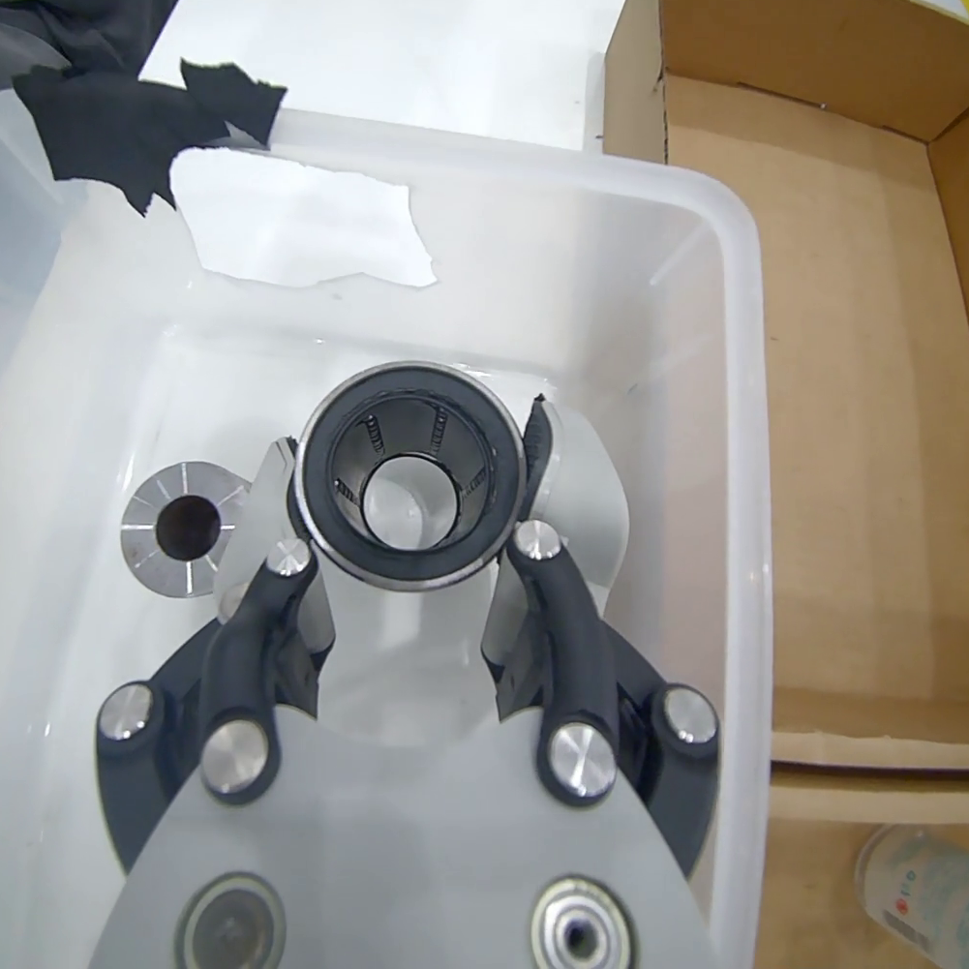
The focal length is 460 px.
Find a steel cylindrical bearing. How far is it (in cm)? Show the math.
Pixel: (315, 474)
Edges: (295, 476), (525, 476)
Size in the image = 525 - 295 = 230 px
True size ≈ 5.1 cm
Depth = focal length × true size / size in the image = 460 × 5.1 / 230 = 10.2 cm
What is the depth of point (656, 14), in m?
0.169
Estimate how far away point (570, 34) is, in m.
0.253
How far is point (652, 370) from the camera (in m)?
0.128
